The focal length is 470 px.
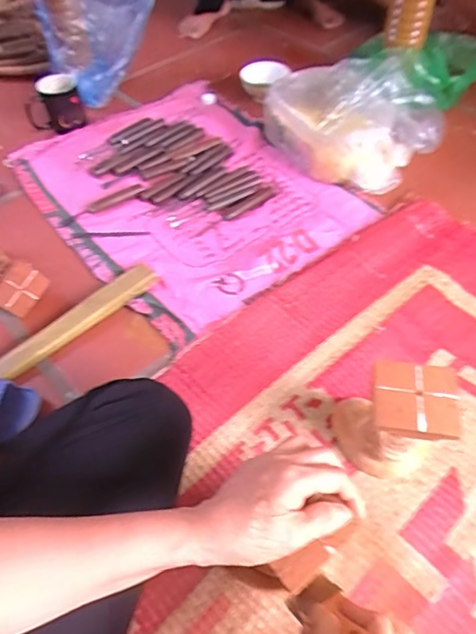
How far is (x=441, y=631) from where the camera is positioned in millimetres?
466

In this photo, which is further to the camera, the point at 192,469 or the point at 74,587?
the point at 192,469

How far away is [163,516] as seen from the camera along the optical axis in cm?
34.8

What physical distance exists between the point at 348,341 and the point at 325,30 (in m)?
0.919

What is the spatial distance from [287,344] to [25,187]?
0.574m

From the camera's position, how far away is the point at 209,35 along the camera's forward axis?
1206mm

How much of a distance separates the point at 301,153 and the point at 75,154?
445 mm

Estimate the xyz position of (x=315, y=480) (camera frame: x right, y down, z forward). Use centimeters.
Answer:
(5.9, 12.5, 36.0)

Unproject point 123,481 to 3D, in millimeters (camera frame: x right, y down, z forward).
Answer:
(-104, 150, 428)

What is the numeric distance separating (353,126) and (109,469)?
2.200ft

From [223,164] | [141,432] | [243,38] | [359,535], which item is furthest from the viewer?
[243,38]

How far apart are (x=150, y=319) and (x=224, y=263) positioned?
0.497 ft

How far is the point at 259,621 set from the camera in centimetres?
47.8

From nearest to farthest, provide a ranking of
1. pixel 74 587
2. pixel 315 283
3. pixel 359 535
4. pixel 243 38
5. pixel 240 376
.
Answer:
pixel 74 587 → pixel 359 535 → pixel 240 376 → pixel 315 283 → pixel 243 38

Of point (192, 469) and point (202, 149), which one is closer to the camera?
point (192, 469)

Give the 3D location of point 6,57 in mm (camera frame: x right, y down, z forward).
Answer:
(-490, -550, 997)

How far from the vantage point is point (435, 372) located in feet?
1.455

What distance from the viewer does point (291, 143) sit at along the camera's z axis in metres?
0.891

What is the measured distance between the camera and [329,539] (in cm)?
36.5

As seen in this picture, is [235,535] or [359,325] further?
[359,325]

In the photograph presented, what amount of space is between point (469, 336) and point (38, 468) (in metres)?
0.571

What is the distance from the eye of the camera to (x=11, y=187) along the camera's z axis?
0.869 m

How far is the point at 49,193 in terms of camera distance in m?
0.856
